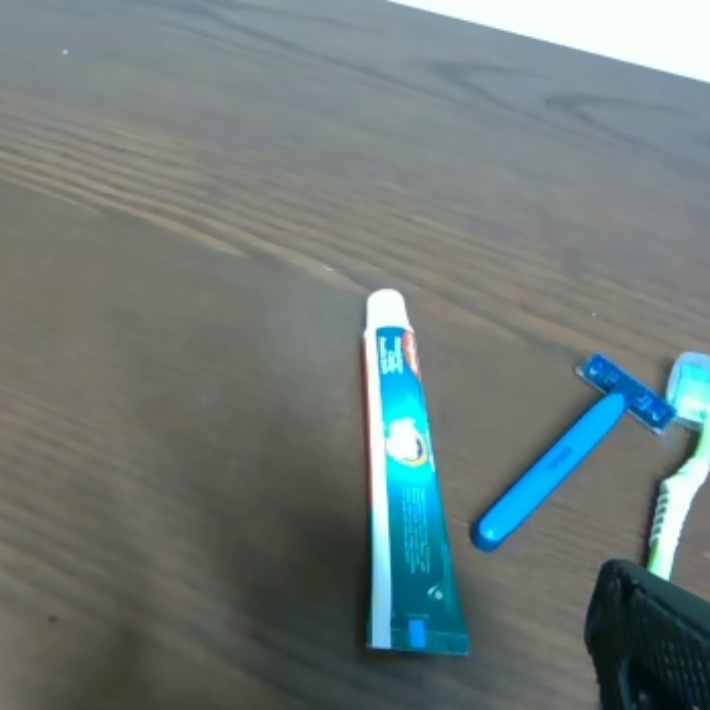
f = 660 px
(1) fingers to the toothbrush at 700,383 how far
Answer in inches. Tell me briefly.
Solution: Straight-line range from the fingertips to the toothbrush at 700,383: 10.5 inches.
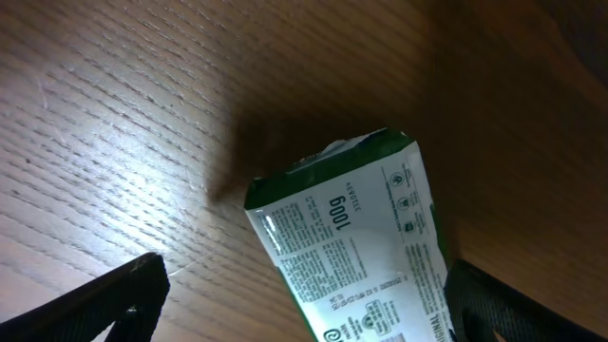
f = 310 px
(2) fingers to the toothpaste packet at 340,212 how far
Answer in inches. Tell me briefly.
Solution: Straight-line range from the fingertips to the toothpaste packet at 340,212: 1.0 inches.
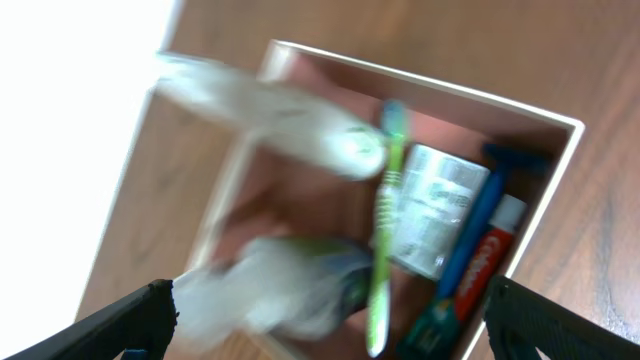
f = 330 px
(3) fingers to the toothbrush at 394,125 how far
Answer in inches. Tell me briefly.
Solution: Straight-line range from the fingertips to the toothbrush at 394,125: 7.2 inches.
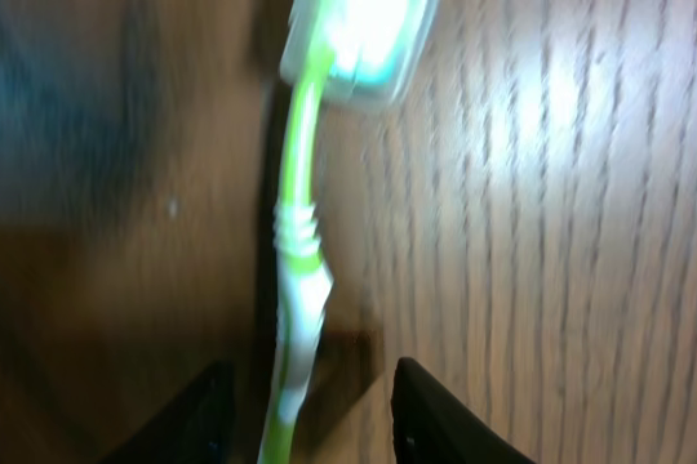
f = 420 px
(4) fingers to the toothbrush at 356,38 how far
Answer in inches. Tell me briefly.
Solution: Straight-line range from the fingertips to the toothbrush at 356,38: 2.8 inches.
